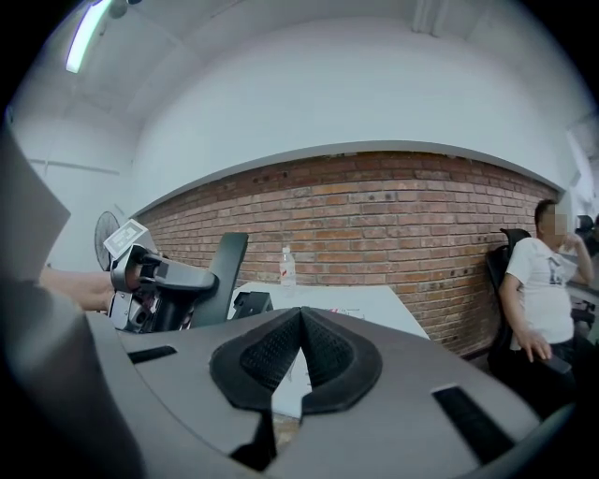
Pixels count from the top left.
Range to the surface at (202, 304)? Roughly is fine.
15 cm
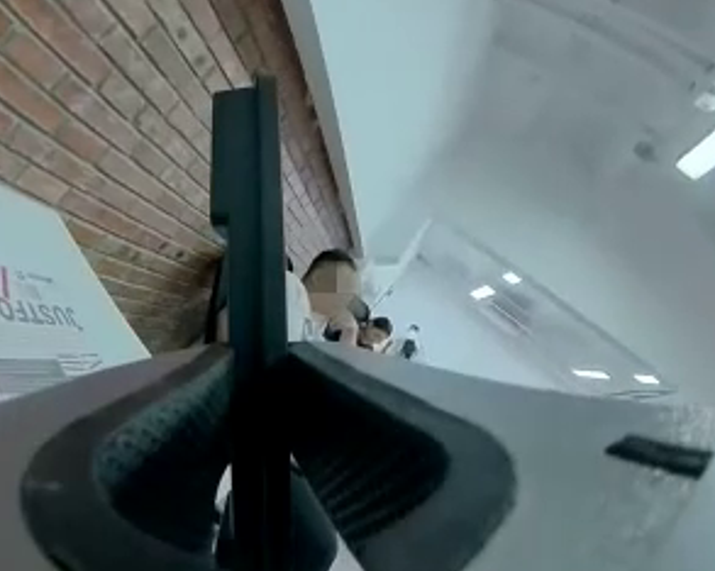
Range to the surface at (235, 128)? Roughly is fine.
10 cm
